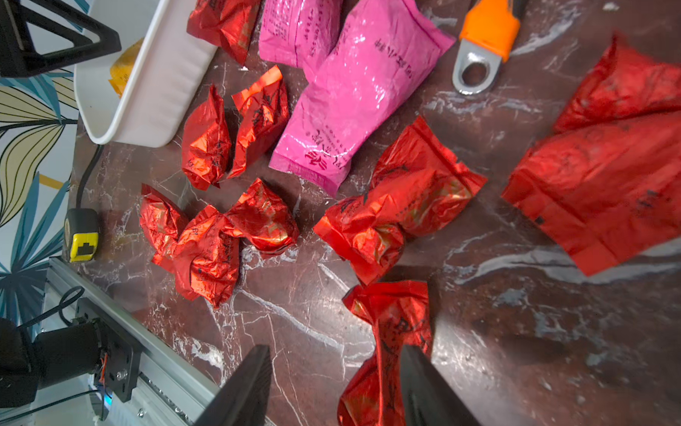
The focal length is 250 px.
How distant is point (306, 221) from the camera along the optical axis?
209 millimetres

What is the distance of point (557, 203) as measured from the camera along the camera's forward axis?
11.5 centimetres

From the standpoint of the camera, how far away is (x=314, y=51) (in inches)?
7.28

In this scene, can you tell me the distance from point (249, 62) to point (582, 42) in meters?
0.252

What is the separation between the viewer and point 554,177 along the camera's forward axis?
11.1cm

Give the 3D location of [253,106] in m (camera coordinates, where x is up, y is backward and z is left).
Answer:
(0.086, -0.218, 0.075)

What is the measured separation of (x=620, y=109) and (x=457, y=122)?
0.226 feet

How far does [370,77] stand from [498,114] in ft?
0.249

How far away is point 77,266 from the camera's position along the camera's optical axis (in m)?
0.445

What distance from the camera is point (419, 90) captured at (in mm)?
170

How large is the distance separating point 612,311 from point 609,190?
58mm

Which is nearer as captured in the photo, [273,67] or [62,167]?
[273,67]

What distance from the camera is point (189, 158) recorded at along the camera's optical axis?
230mm

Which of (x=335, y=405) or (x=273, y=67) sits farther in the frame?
(x=273, y=67)

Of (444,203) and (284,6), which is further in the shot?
(284,6)

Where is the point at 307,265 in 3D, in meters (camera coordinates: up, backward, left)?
(-0.040, -0.206, 0.027)

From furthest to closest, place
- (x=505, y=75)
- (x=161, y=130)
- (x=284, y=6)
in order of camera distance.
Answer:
(x=161, y=130)
(x=284, y=6)
(x=505, y=75)

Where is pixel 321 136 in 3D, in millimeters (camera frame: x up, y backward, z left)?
(45, -161, 12)

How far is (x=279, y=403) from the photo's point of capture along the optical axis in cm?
21.2

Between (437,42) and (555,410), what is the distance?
193 mm

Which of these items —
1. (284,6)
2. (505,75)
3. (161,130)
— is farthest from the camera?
(161,130)

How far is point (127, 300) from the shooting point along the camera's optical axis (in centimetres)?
34.7

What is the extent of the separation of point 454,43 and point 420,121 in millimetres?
57
